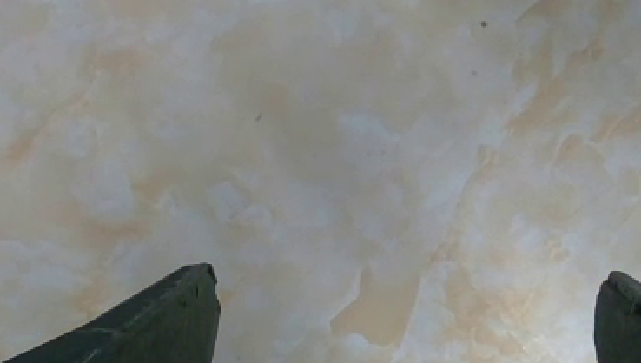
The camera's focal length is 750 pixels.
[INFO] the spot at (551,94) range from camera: 30.9 cm.
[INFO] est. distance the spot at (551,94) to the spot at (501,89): 2.1 cm.
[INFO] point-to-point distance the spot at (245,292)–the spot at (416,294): 7.2 cm.
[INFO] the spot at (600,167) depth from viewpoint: 30.5 cm.
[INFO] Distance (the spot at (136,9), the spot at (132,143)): 5.8 cm.
